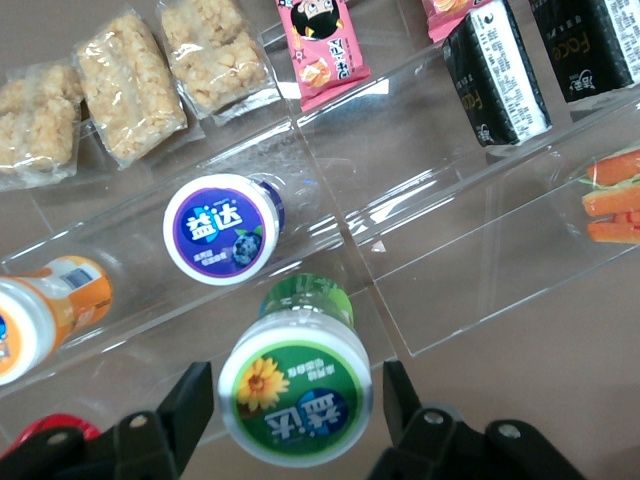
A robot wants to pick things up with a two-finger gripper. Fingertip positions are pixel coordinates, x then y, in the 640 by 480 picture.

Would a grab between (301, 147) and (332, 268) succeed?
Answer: No

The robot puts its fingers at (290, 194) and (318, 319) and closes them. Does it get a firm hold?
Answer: No

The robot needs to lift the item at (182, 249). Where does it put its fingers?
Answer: [[199, 162], [266, 286]]

